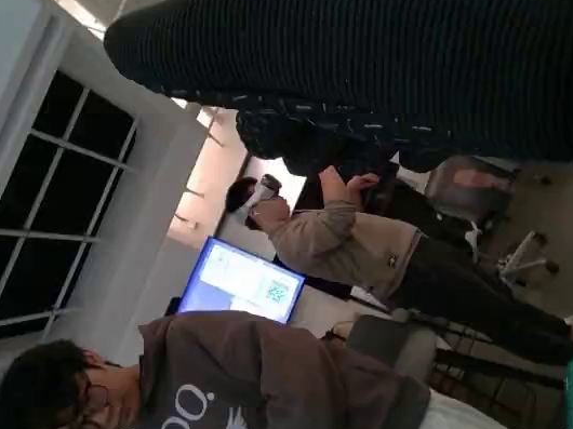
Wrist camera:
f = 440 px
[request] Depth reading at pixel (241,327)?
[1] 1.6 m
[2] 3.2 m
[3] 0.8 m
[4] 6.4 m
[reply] [3] 0.8 m
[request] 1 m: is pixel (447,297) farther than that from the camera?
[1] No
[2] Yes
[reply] [2] Yes
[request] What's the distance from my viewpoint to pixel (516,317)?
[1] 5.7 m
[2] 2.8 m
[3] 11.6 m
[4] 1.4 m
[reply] [4] 1.4 m
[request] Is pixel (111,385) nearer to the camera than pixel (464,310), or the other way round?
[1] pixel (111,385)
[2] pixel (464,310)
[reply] [1] pixel (111,385)
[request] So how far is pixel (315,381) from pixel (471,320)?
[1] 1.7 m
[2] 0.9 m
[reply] [2] 0.9 m
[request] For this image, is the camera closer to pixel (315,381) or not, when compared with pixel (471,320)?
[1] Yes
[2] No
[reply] [1] Yes
